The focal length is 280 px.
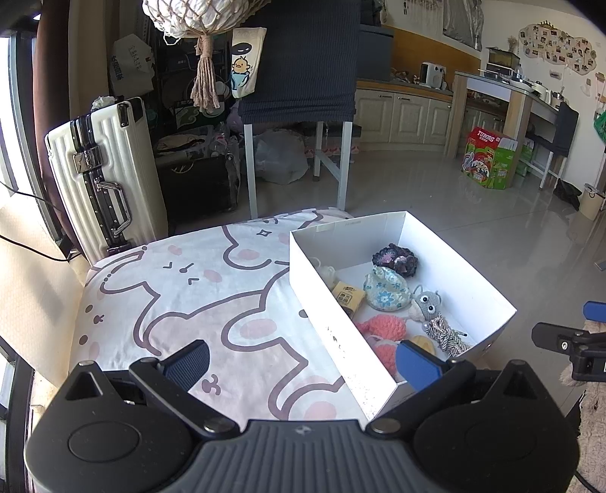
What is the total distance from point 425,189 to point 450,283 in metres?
1.065

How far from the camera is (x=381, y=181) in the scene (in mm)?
1385

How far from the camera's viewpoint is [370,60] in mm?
1333

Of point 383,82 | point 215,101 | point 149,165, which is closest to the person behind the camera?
point 215,101

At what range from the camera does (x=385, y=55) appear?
1320 mm

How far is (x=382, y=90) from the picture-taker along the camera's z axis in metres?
1.513

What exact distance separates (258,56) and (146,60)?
792mm

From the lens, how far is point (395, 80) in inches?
61.16

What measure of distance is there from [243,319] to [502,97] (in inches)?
82.33

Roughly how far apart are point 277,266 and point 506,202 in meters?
1.573

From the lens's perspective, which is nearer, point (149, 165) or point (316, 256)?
point (316, 256)

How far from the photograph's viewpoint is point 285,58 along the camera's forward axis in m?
0.643

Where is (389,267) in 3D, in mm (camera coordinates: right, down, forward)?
(172, -17, 540)

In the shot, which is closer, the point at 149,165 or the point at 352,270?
the point at 352,270

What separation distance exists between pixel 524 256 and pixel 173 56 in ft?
6.452

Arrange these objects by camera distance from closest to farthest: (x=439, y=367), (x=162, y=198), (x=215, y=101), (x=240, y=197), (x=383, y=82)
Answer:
(x=439, y=367), (x=215, y=101), (x=162, y=198), (x=240, y=197), (x=383, y=82)

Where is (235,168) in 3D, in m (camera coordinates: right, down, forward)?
(-0.258, -0.418, 1.020)

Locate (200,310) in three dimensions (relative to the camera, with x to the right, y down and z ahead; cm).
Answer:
(-18.6, 6.2, 49.3)

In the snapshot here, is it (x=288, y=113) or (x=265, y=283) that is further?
(x=288, y=113)

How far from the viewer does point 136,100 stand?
575 millimetres

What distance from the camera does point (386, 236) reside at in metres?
0.577

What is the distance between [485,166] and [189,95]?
5.994 feet

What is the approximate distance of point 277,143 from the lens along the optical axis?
1237mm
